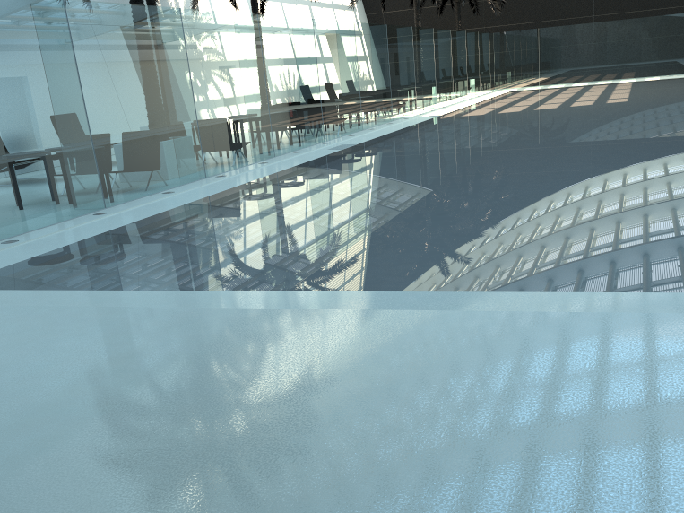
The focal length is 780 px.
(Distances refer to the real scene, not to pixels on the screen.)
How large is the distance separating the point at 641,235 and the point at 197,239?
446 cm

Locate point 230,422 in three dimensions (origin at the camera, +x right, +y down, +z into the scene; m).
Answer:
(-0.52, 0.77, 3.57)

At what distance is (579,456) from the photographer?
294 centimetres

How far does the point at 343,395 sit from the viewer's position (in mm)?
3755

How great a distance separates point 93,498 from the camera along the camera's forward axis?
298 centimetres

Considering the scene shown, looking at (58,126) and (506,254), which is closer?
(506,254)

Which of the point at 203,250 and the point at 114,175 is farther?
the point at 114,175

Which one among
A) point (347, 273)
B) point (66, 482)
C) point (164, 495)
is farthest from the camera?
point (347, 273)

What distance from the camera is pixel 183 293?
6197 mm

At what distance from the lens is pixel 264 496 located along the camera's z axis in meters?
2.87

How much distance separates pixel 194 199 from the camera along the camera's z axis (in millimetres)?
11524

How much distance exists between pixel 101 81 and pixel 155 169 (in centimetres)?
159

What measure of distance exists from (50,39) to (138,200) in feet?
7.92

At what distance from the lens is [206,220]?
9.65 m

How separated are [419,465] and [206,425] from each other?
1098 mm

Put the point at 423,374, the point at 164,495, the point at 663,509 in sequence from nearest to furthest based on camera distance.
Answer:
the point at 663,509
the point at 164,495
the point at 423,374

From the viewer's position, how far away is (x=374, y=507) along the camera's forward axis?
2714mm

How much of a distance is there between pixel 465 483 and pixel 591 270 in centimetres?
333

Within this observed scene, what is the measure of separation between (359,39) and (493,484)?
64.3 ft

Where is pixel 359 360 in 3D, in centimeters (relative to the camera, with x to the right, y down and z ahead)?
(10, 57, 421)

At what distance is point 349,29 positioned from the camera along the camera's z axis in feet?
67.4

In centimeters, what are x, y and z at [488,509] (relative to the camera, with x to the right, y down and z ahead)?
(51, 88, 262)
